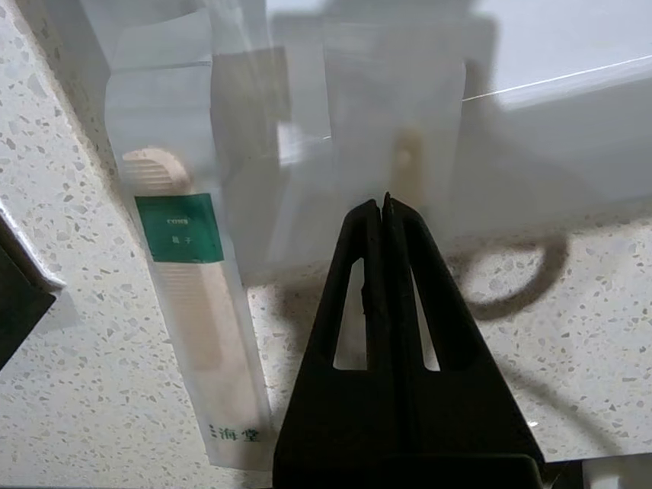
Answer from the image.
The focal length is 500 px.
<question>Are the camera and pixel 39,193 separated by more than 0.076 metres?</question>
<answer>Yes.</answer>
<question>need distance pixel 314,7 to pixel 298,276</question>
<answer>0.135 metres.</answer>
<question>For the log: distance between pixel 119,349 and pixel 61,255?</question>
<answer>0.051 metres.</answer>
